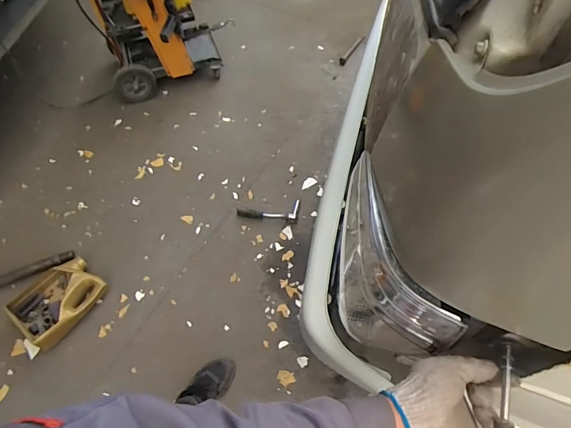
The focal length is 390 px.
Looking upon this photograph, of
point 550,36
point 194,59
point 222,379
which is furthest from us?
point 194,59

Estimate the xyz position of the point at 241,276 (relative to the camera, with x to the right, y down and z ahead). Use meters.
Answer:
(-0.168, 0.235, 1.472)

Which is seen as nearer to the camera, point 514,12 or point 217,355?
point 514,12

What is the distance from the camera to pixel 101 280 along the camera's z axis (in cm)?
135.6

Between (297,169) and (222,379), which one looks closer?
(222,379)

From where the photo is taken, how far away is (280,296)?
1.43 m

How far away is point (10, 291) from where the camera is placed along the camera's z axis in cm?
143.6

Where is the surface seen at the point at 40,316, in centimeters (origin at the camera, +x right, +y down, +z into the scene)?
(-87.0, 36.3, 135.8)

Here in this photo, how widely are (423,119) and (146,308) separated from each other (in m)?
1.23

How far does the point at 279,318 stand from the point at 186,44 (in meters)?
1.43

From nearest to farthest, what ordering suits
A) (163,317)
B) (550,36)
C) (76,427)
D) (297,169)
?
(76,427), (550,36), (163,317), (297,169)

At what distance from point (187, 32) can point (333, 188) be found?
148.2 centimetres

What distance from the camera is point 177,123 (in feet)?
6.17

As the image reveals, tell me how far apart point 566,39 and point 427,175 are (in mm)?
180

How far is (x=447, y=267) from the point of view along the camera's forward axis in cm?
42.2

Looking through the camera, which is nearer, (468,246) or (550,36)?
(550,36)

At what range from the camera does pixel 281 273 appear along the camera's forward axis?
4.845ft

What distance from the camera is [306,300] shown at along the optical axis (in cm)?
78.6

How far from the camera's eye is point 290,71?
2.09 m

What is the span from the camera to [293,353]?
1332 millimetres

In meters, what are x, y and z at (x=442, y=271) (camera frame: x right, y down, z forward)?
(0.168, 0.061, 0.425)

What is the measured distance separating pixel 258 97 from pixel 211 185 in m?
0.58

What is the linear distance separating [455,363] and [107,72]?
2.37 m
